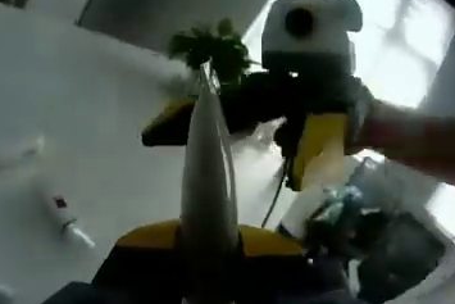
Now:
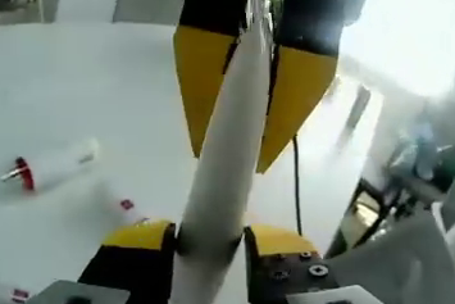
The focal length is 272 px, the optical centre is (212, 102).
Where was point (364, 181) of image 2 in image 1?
[284, 230]
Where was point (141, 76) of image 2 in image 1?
[94, 87]
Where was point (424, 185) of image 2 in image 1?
[345, 242]
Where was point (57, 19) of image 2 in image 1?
[26, 6]
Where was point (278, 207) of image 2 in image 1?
hidden
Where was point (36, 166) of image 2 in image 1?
out of view
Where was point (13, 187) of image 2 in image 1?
out of view
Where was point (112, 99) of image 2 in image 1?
[63, 102]
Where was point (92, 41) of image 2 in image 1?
[57, 40]
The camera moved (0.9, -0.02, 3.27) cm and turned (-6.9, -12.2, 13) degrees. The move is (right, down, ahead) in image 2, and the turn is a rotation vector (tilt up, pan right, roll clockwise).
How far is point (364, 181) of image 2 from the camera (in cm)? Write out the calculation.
Match in image 1: (284, 230)
Lens distortion: too large to triangulate
Estimated depth ≈ 103.9 cm
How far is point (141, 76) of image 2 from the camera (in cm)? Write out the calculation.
Match in image 1: (94, 87)
Lens distortion: too large to triangulate
Estimated depth ≈ 71.8 cm
